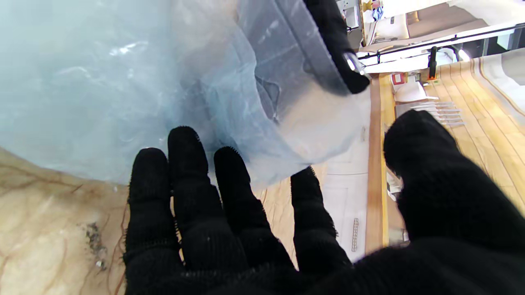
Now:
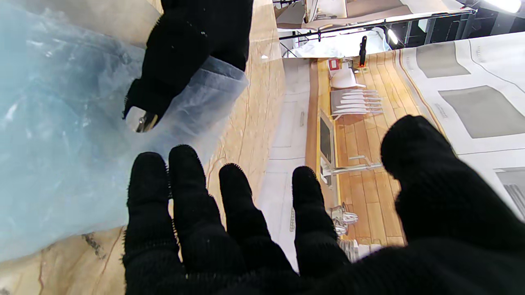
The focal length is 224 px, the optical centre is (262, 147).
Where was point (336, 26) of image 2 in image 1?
[397, 47]
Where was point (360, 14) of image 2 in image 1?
[425, 33]
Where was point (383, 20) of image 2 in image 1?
[453, 36]
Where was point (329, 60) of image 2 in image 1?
[393, 74]
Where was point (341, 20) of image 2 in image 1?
[403, 41]
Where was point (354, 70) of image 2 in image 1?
[423, 83]
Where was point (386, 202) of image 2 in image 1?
hidden
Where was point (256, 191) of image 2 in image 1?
hidden
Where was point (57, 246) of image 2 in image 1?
hidden
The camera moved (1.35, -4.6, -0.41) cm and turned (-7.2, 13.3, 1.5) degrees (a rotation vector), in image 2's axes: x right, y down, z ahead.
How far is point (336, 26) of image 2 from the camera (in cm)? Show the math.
In image 1: (397, 47)
Lens distortion: small
With the camera's turn undone = (397, 47) rotated by (7.2, -13.3, -1.5) degrees = (337, 21)
Shift in y = 21 - 26 = -5 px, too small to triangulate
Depth by eye ≈ 205.3 cm
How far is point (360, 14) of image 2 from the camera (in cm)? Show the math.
In image 1: (425, 33)
Lens distortion: small
With the camera's turn undone = (425, 33) rotated by (7.2, -13.3, -1.5) degrees = (361, 9)
Shift in y = 9 - 14 = -5 px, too small to triangulate
Depth by eye ≈ 214.3 cm
